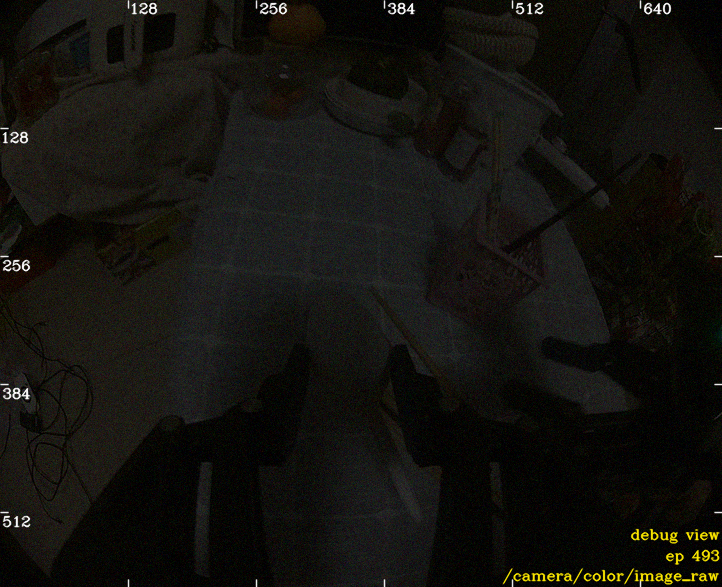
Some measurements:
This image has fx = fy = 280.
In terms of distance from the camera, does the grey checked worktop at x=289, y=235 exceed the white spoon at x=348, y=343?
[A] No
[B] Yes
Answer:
[B]
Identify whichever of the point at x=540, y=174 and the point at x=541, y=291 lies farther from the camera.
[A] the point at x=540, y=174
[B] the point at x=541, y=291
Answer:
[A]
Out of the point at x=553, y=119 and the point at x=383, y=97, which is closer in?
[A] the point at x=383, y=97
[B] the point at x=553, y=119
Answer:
[A]
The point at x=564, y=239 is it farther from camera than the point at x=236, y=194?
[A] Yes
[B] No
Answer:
[A]
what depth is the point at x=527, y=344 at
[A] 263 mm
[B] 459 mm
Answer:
[A]
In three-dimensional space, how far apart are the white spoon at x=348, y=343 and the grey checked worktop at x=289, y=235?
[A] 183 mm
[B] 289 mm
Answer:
[A]
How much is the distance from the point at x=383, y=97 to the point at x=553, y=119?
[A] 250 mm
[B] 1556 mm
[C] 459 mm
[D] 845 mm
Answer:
[C]
